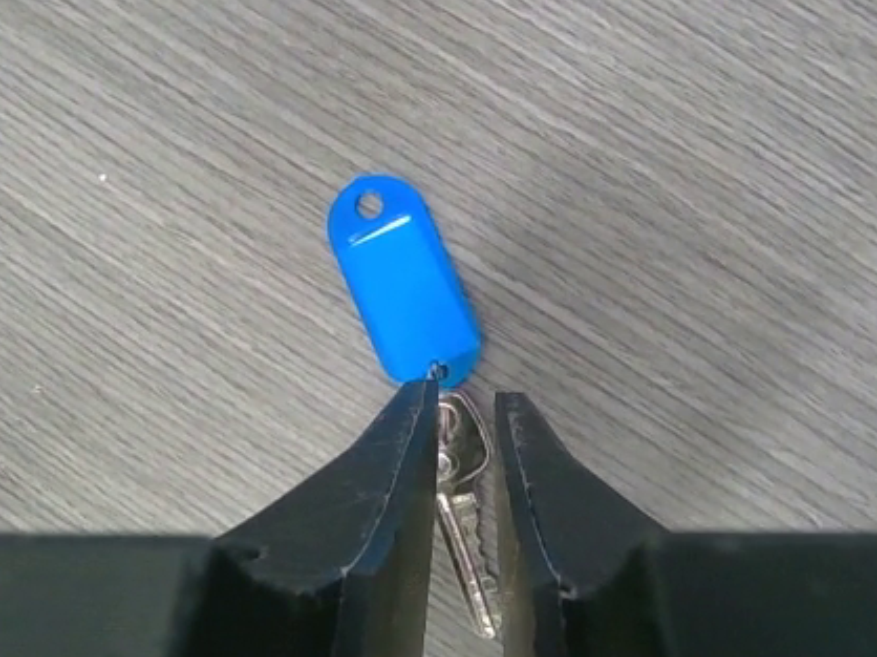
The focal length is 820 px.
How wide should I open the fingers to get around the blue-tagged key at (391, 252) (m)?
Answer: 0.022 m
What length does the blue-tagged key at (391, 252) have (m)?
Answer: 0.049 m
